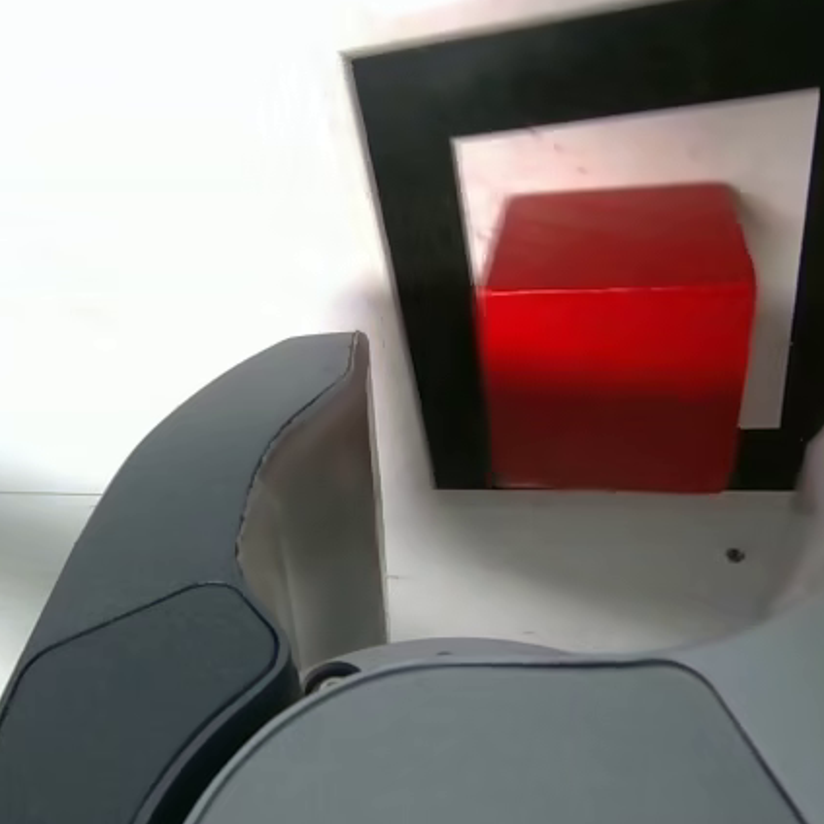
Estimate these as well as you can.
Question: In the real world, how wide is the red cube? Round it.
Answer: I'd estimate 4 centimetres.

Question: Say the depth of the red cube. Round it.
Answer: Roughly 11 centimetres from the viewpoint.

